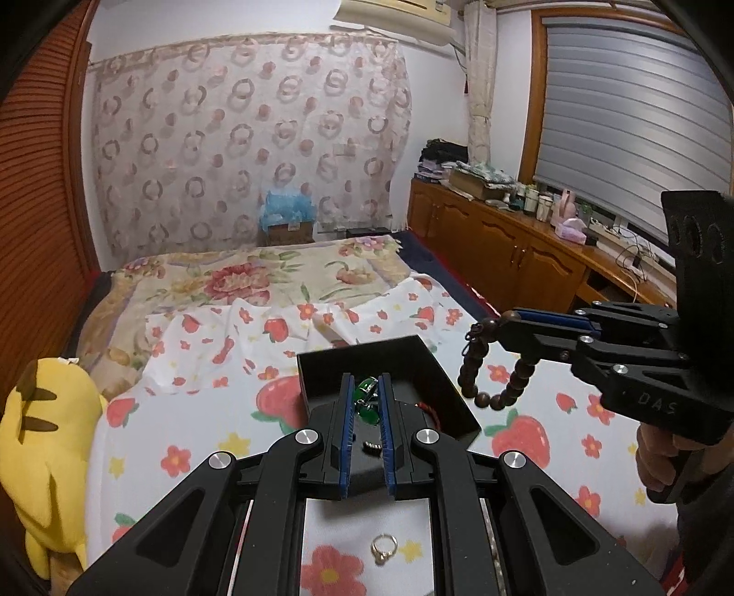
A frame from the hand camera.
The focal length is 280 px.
1. Which is further into the scene, the spot at (x=537, y=387) or the spot at (x=404, y=232)?
The spot at (x=404, y=232) is the more distant one.
2. What's the range from the camera to the spot at (x=493, y=195)?
1.51m or so.
3. does the spot at (x=549, y=239) exceed 2m in distance from the camera
Write 1 for yes and 0 for no.
0
4. How far away does the spot at (x=400, y=150) sit from the point where this was shot?
Around 1.89m.
